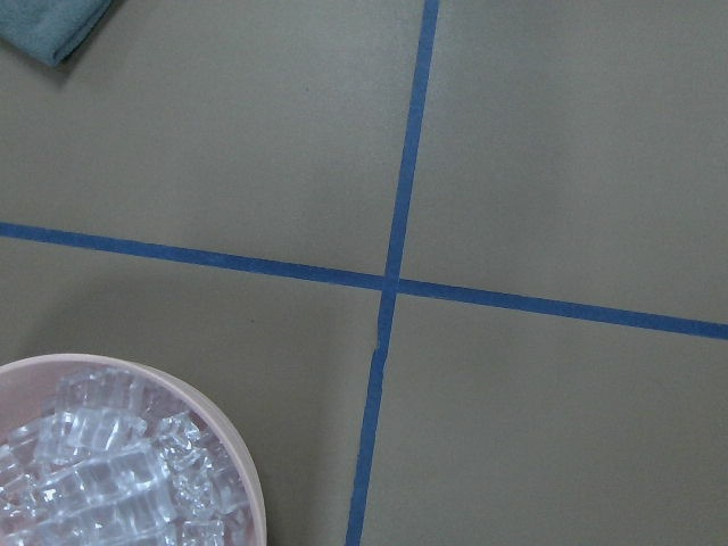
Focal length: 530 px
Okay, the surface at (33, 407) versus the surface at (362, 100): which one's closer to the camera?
surface at (33, 407)
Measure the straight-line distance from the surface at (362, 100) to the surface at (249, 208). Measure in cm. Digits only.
10.8
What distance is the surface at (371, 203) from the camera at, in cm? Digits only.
36.1
